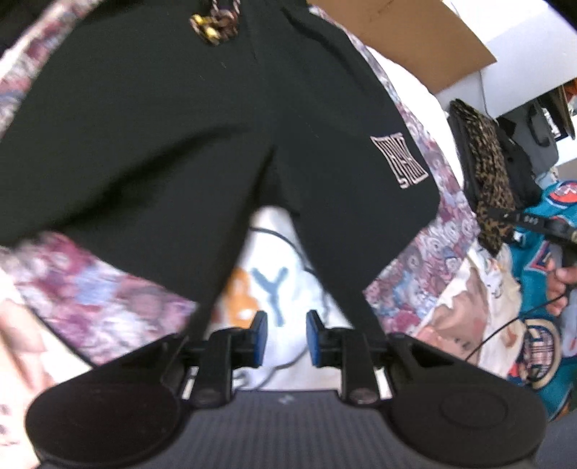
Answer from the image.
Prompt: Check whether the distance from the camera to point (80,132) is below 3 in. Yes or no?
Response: no

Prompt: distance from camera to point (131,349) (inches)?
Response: 5.2

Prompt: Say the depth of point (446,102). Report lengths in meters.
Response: 0.499

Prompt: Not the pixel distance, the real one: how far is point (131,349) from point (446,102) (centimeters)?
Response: 74.3

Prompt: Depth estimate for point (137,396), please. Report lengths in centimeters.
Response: 5.3

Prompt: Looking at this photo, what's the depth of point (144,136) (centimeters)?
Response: 16.4

